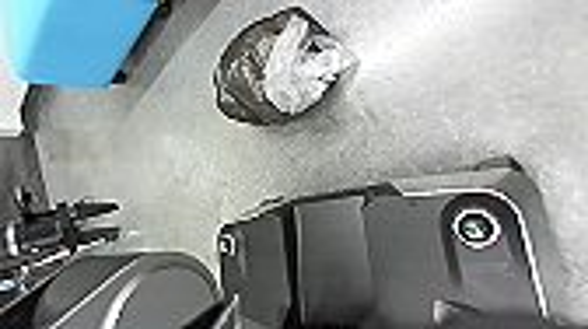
> If I'm looking through this camera, how far away is the trash bag?
A. 75.3 cm B. 118.3 cm
A
> Planning a pinch grasp: is the trash bag narrower than the 16 cm finger gap?
A. Yes B. No
B
> how long is the trash bag actually, not in the image
A. 35.4 cm B. 77.0 cm
A
